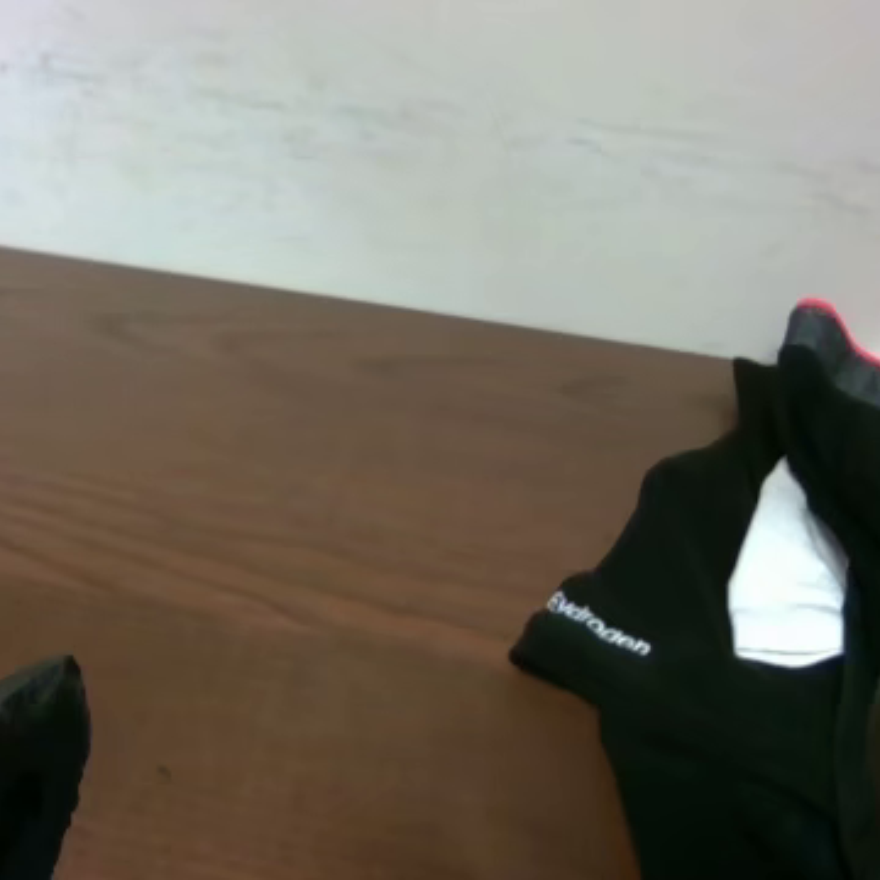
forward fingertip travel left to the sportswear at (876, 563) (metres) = 0.222
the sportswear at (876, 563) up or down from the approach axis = down
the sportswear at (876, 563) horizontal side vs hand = right
